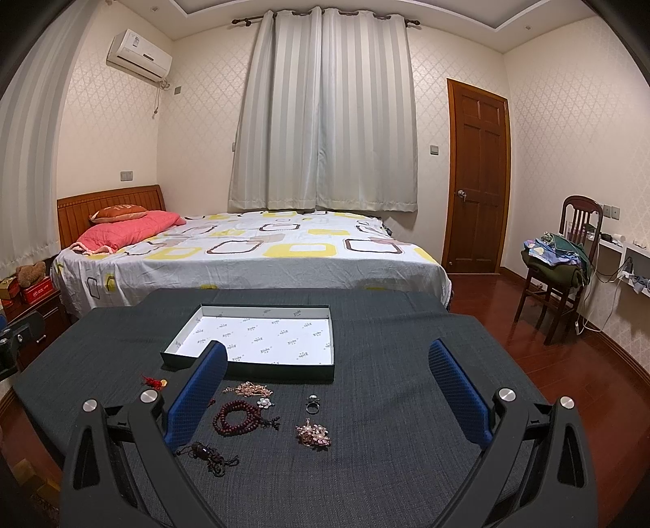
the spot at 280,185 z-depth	202.9 centimetres
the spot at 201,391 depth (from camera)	8.1 centimetres
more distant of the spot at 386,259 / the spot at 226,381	The spot at 386,259
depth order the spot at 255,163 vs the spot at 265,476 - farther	The spot at 255,163
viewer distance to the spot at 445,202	217.7 centimetres
